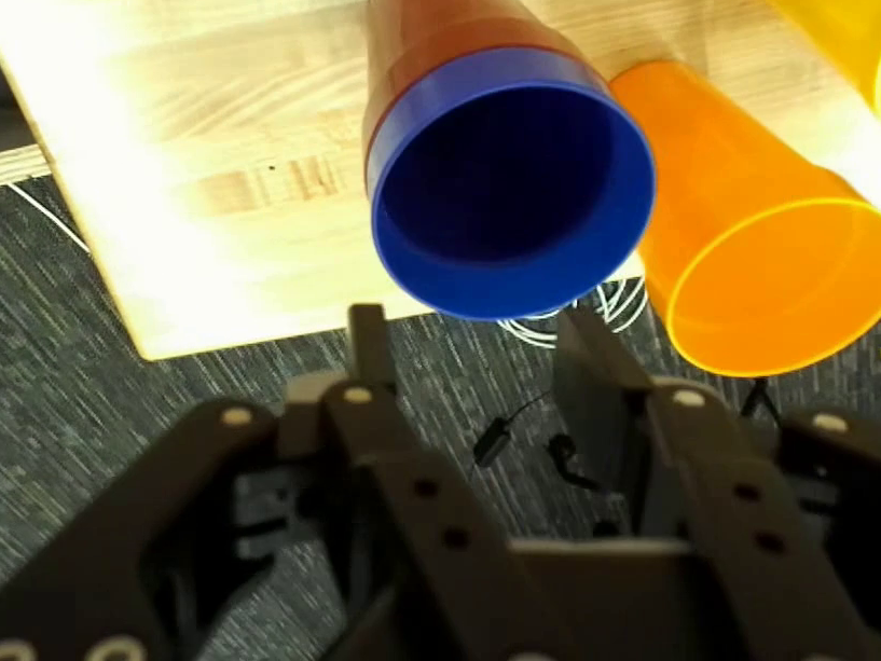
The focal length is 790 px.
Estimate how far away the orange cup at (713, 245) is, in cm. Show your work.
Actual size ≈ 8.5 cm
Opposite edges: (661, 317), (786, 146)
Size in pixels = √((786 − 661)² + (317 − 146)²) = 212 px
Distance from the camera = focal length × actual size / size in pixels = 790 × 8.5 / 212 = 31.7 cm
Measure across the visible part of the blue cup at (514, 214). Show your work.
Actual size ≈ 9.1 cm
Opposite edges: (497, 48), (525, 315)
Size in pixels = √((525 − 497)² + (315 − 48)²) = 268 px
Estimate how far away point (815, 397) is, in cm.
203.2
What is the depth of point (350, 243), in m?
0.471
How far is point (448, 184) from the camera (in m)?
0.327
